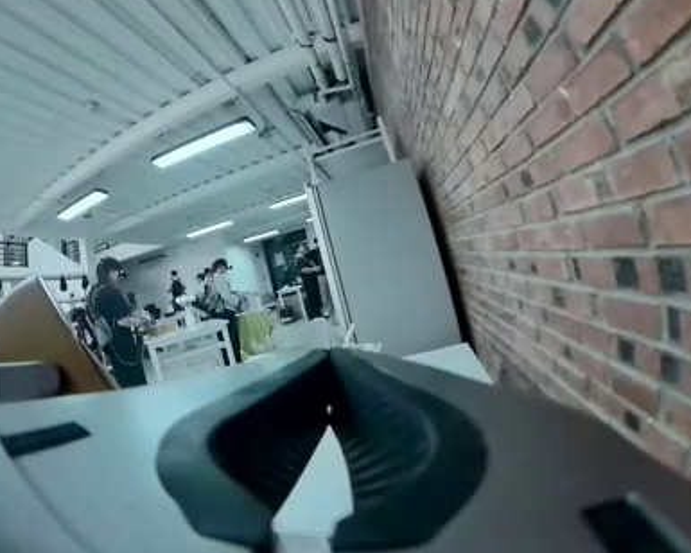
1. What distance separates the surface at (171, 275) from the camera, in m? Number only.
3.86
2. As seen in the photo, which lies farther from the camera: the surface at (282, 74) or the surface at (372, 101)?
surface at (372, 101)
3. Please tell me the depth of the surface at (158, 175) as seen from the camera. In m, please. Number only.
3.14
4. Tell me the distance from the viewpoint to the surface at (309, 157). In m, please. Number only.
1.84
